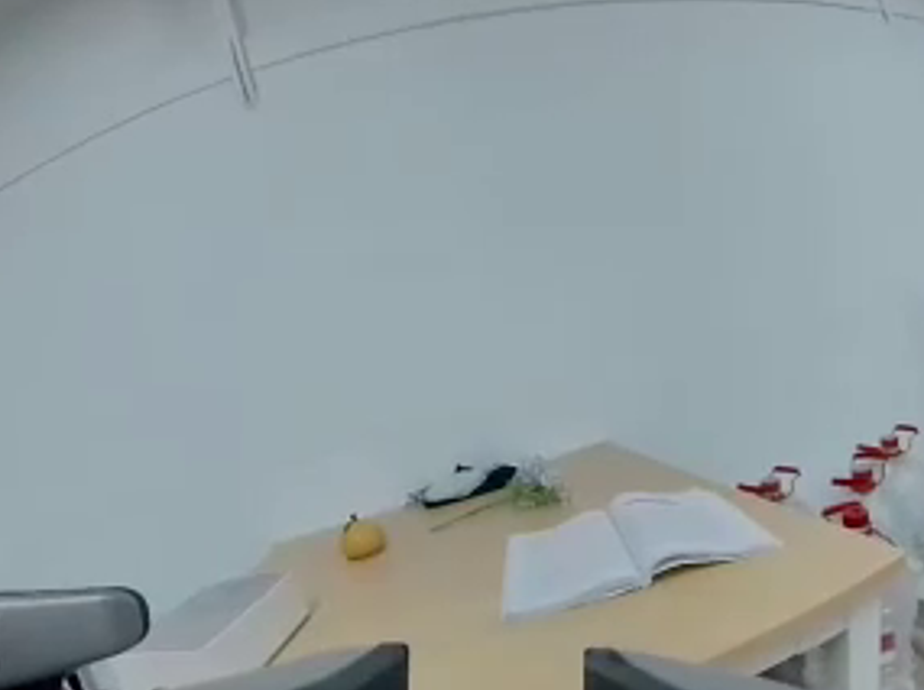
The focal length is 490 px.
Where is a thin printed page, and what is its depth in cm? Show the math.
Position in the image: (578, 565)
Opposite edges: (505, 583), (623, 547)
Span in the image = √((623 − 505)² + (583 − 547)²) = 123 px
Real span ≈ 17.0 cm
Distance from the camera = focal length × real span ÷ span in the image = 490 × 17.0 ÷ 123 = 67.7 cm
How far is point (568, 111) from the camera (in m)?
1.339
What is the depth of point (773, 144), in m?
1.437
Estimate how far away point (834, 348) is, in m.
1.511
